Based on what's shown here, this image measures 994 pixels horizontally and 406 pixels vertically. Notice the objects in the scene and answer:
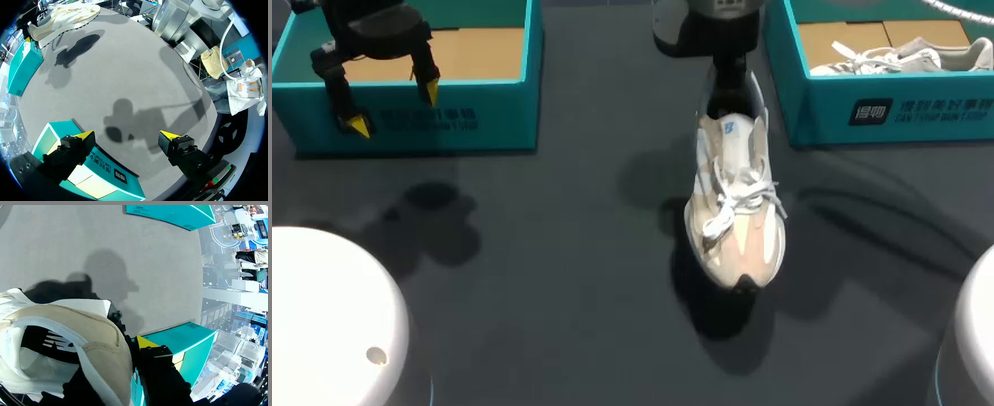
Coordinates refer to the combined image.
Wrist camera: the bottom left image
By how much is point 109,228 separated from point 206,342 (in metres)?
0.527

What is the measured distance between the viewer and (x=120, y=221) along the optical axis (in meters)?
0.262

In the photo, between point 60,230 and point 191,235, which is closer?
point 60,230

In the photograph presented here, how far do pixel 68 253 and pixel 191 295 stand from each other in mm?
457

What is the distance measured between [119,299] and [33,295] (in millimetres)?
259

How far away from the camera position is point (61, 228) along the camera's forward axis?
207 mm

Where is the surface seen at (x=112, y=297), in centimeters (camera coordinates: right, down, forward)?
(-6.0, -2.1, 30.7)

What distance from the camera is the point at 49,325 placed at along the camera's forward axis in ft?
0.202

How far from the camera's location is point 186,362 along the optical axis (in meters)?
0.471

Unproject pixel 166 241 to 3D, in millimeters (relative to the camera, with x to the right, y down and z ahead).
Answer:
(115, -218, 330)

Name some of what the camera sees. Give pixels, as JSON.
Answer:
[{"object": "shoe", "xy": [88, 327]}]

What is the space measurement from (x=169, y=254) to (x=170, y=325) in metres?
0.260

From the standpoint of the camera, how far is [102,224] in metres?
0.247

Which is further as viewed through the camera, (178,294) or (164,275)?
(178,294)

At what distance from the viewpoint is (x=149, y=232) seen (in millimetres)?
301

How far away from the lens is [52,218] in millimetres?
183

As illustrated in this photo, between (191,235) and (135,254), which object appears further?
(191,235)

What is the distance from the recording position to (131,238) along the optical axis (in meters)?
0.288
